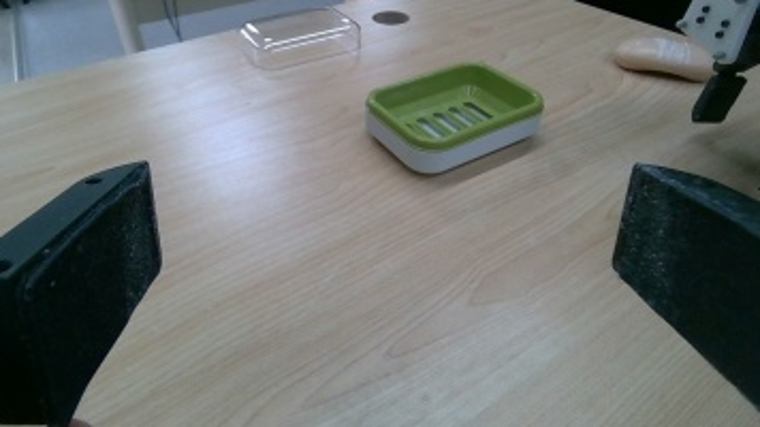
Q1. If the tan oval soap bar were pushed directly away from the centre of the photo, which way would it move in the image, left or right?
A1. Right.

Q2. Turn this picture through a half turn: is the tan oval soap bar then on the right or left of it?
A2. Left.

